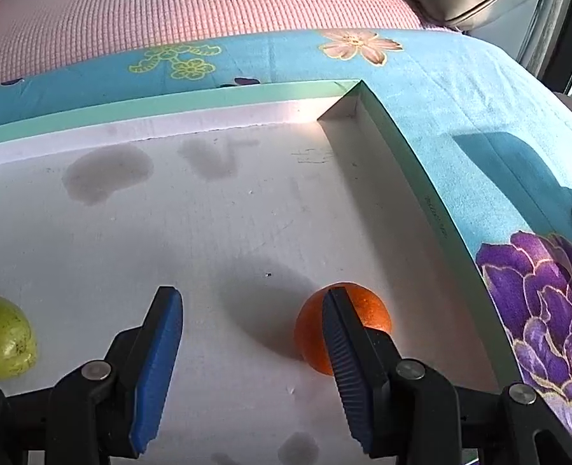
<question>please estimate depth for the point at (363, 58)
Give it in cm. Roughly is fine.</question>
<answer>around 32 cm</answer>
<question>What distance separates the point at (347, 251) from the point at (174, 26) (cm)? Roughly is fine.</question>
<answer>around 32 cm</answer>
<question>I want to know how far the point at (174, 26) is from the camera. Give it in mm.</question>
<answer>around 367 mm</answer>
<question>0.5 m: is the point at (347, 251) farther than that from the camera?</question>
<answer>no</answer>
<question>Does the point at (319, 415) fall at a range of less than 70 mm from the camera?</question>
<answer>no</answer>
